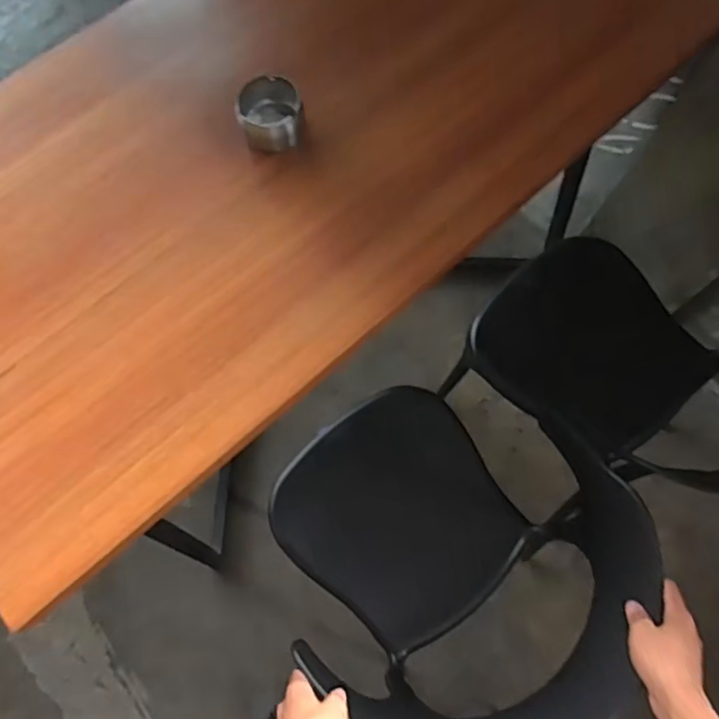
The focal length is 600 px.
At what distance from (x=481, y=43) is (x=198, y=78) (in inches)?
15.48

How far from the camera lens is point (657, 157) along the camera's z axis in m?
1.122

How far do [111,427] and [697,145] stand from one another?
1044 mm

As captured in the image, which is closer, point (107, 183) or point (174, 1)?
point (107, 183)

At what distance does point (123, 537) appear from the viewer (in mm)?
623

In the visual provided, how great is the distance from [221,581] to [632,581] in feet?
2.980

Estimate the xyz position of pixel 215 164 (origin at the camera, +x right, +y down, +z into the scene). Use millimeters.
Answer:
(-187, -253, 771)

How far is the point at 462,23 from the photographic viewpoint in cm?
82.4

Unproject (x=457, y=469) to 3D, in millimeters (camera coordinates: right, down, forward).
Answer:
(149, 168, 908)

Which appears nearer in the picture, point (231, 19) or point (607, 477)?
point (607, 477)

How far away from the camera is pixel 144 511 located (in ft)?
2.077

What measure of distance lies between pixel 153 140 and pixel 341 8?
330mm

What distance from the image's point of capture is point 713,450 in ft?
4.612

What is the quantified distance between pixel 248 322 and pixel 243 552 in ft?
2.644

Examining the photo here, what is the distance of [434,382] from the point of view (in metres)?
1.495

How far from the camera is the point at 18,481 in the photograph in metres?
0.637

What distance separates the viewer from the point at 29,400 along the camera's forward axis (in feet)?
2.197

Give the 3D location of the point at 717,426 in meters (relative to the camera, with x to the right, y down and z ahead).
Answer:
(0.846, 0.158, 1.408)

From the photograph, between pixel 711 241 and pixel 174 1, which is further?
pixel 711 241

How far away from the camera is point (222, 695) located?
1.265 metres

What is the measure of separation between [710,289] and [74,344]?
4.135 ft

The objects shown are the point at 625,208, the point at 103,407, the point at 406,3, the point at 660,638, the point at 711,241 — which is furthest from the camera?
the point at 625,208

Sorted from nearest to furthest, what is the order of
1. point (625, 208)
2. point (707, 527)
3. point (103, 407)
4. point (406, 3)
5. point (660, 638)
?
1. point (660, 638)
2. point (103, 407)
3. point (406, 3)
4. point (625, 208)
5. point (707, 527)
